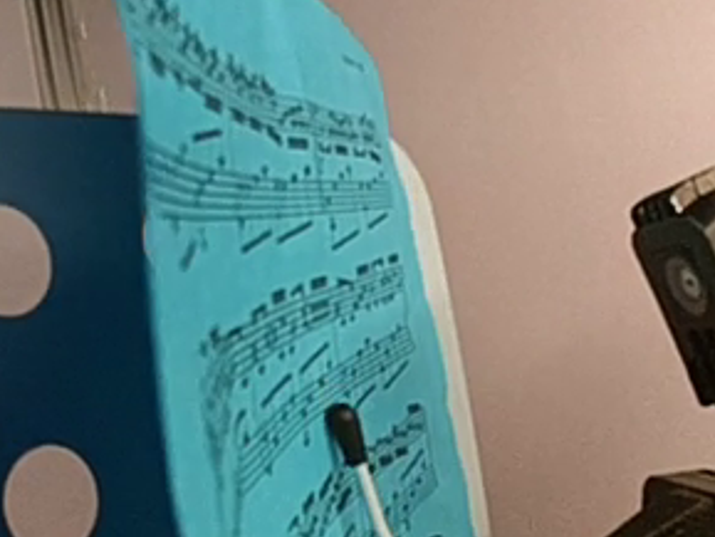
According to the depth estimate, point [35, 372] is 0.142 m from the camera.
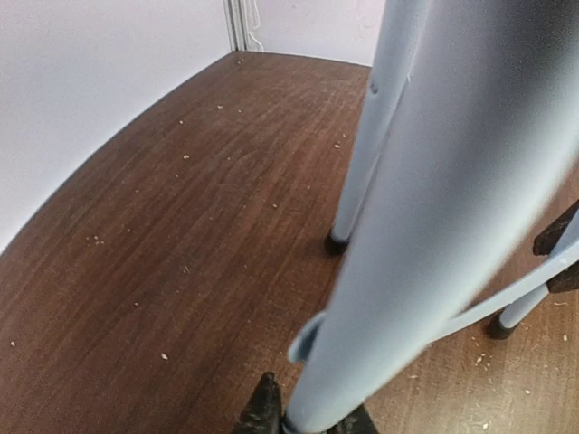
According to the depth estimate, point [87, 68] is 0.322 m from the camera.
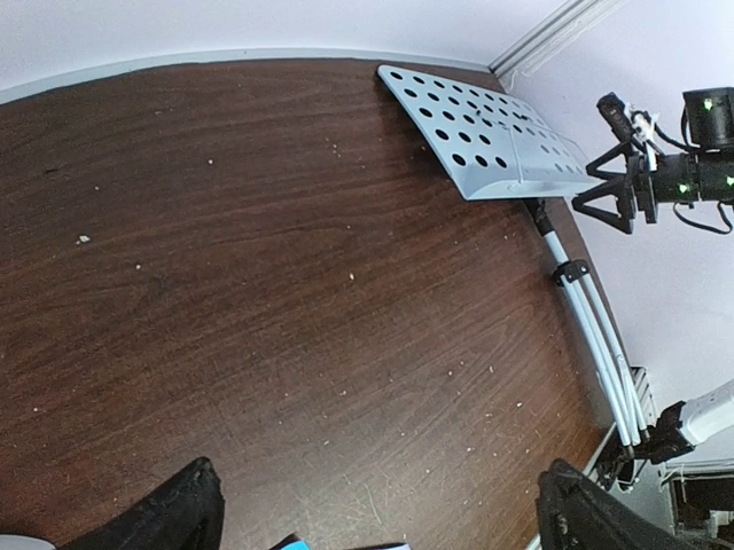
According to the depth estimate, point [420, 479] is 0.356 m from the camera.
